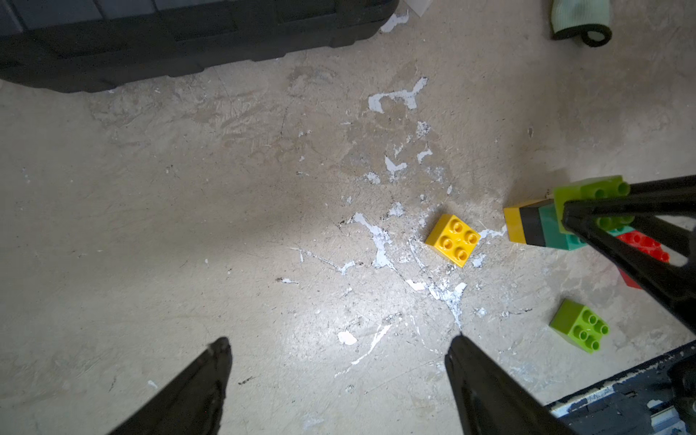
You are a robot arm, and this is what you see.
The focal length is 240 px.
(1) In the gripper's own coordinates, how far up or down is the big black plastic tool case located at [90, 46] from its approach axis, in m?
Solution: up 0.106 meters
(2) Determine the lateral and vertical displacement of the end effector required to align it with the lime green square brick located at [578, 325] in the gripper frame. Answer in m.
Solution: right 0.218 meters, down 0.102 meters
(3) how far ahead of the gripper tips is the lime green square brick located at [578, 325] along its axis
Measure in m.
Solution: about 0.096 meters
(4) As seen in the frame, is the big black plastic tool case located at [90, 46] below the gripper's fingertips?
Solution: no
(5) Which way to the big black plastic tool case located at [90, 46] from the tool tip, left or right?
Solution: left
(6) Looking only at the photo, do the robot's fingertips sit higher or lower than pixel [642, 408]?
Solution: higher
